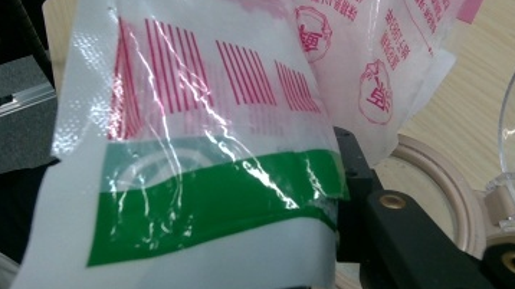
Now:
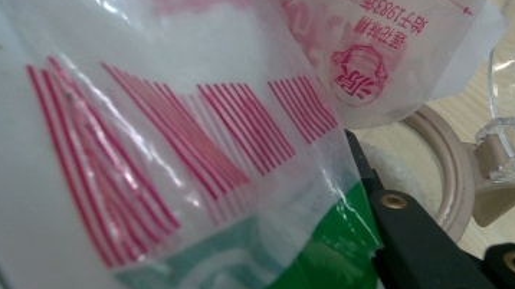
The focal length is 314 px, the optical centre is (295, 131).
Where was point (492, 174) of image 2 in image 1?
[502, 224]
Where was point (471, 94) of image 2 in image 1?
[473, 133]
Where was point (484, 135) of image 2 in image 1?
[493, 186]
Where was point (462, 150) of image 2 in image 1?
[473, 197]
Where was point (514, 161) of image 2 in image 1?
out of view
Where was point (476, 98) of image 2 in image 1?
[478, 138]
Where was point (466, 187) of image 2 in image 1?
[478, 233]
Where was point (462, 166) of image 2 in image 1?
[473, 212]
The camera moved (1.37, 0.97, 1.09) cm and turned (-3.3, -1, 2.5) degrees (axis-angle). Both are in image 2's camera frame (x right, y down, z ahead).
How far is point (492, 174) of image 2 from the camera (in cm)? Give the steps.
Match in image 1: (502, 224)
Lens distortion: small
Corrected for the turn = (502, 224) rotated by (3.3, 1, -2.5) degrees = (510, 196)
Shift in y = 196 - 174 = 22 px
Pixels from centre = 196 - 131 = 65 px
Depth = (focal length × move down - pixels from centre × move ahead) / shift = (314 × 0.97 - 65 × 1.09) / 22 = (304.58 - 70.85) / 22 = 233.73 / 22 = 10.6 cm
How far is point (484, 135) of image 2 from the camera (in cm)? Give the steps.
Match in image 1: (493, 186)
Lens distortion: small
Corrected for the turn = (493, 186) rotated by (3.3, 1, -2.5) degrees = (501, 159)
Shift in y = 159 - 135 = 24 px
Pixels from centre = 159 - 131 = 28 px
Depth = (focal length × move down - pixels from centre × move ahead) / shift = (314 × 0.97 - 28 × 1.09) / 24 = (304.58 - 30.52) / 24 = 274.06 / 24 = 11.4 cm
